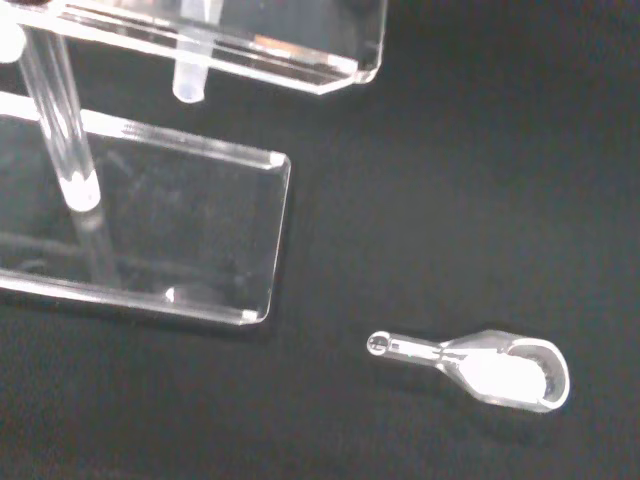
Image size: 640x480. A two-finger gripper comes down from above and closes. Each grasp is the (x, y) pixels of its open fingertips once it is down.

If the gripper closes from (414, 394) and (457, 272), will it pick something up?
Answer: No

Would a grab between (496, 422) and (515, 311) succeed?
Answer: Yes

